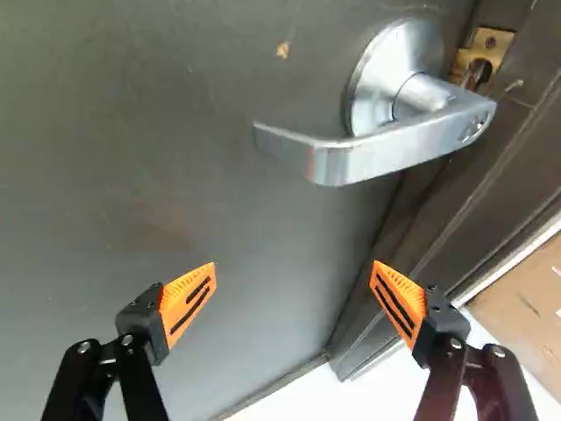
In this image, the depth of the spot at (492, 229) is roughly 19.2 centimeters.
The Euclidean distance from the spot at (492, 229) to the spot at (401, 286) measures 13.0 centimeters.
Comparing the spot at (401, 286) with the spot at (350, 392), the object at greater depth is the spot at (350, 392).
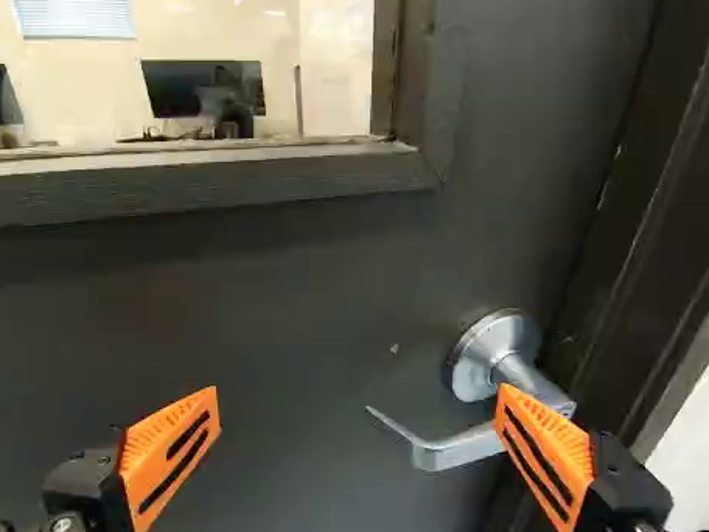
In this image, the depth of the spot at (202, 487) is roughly 24.0 centimeters.
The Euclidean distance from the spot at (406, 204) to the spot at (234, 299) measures 11.2 centimeters.
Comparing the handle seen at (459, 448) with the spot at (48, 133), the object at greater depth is the handle seen at (459, 448).
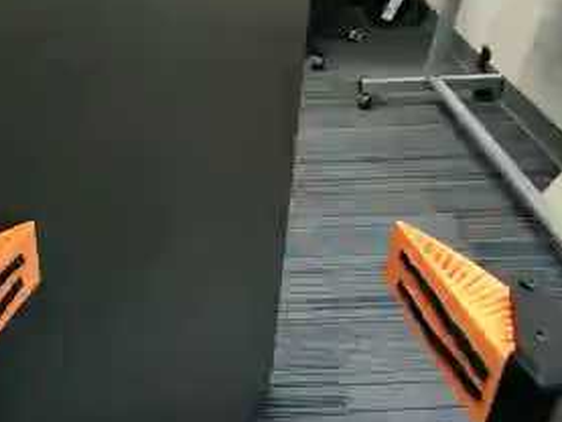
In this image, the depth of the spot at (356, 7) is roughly 272.1 centimeters.
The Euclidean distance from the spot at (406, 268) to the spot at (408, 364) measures 111.5 centimeters.
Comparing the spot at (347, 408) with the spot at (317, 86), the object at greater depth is the spot at (317, 86).
